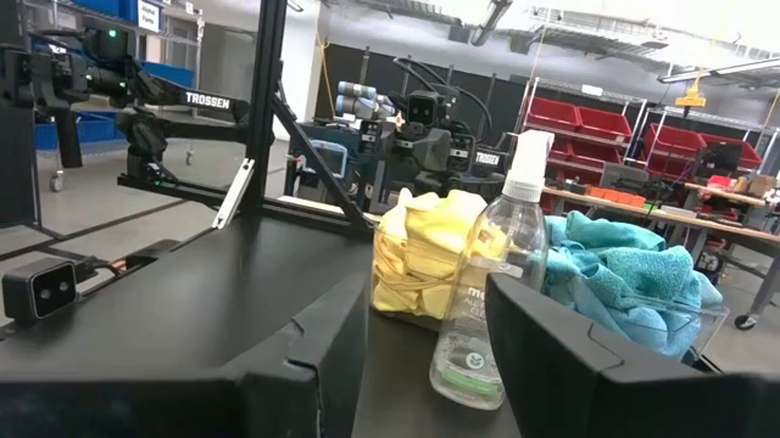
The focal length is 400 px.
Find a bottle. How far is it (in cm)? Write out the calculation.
Pixel: (507, 247)
Edge pixels: (457, 402), (547, 133)
Size in the image = √((547 − 457)² + (402 − 133)²) = 284 px
Physical size ≈ 25.4 cm
Depth = focal length × physical size ÷ size in the image = 400 × 25.4 ÷ 284 = 35.8 cm
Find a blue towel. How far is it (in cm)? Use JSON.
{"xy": [624, 280], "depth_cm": 44.2}
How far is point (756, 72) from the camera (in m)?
4.14
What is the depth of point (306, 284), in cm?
53.6
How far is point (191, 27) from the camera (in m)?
3.85
